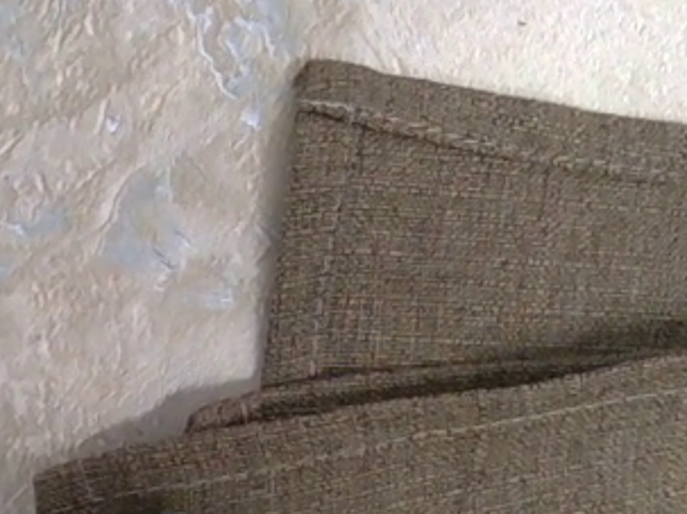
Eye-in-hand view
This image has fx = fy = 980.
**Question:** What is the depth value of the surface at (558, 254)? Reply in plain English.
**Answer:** The image puts the surface at (558, 254) at a depth of 17.1cm.

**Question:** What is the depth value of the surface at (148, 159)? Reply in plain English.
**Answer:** The image puts the surface at (148, 159) at a depth of 14.7cm.

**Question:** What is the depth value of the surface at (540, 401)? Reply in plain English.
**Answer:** The image puts the surface at (540, 401) at a depth of 16.8cm.

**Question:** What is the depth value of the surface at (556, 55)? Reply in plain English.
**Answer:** The image puts the surface at (556, 55) at a depth of 17.1cm.

